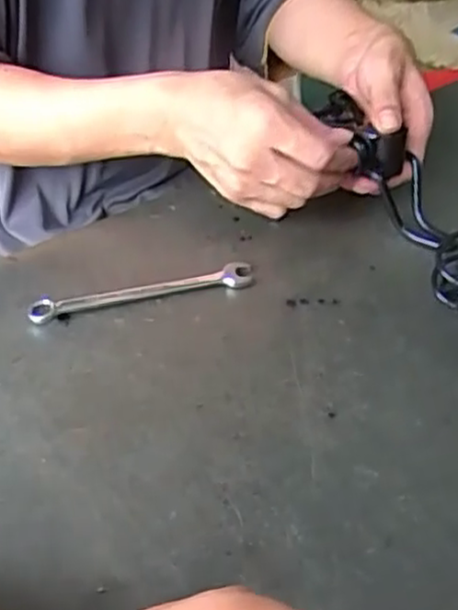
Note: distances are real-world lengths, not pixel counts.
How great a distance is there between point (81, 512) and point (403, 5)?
2.309 metres

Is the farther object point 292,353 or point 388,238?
point 388,238

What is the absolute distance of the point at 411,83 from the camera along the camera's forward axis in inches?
23.12

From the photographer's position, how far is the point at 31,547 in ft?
1.148

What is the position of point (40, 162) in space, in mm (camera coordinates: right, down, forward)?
(-169, -127, 628)

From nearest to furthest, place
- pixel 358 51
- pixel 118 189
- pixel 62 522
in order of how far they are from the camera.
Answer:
pixel 62 522, pixel 358 51, pixel 118 189

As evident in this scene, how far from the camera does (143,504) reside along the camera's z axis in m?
0.370

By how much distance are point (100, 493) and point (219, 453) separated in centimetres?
7.3

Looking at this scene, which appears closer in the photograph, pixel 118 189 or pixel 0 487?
pixel 0 487

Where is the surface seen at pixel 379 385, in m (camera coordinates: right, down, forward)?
(0.094, 0.053, 0.455)

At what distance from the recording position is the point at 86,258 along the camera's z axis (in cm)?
53.5

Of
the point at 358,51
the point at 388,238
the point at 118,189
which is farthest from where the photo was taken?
the point at 118,189

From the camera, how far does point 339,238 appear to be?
23.08 inches

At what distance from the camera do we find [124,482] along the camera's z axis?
14.97 inches

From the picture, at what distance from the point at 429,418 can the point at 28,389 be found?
248 millimetres

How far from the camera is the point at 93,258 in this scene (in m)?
0.535

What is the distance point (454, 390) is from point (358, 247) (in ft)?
0.536

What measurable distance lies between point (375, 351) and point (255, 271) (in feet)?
0.370

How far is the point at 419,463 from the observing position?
405 millimetres

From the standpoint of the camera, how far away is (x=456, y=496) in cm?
38.7

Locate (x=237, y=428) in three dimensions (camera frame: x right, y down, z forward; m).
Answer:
(0.005, 0.075, 0.418)

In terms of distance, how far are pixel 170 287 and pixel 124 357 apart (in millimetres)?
80

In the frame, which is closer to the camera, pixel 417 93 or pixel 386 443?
pixel 386 443
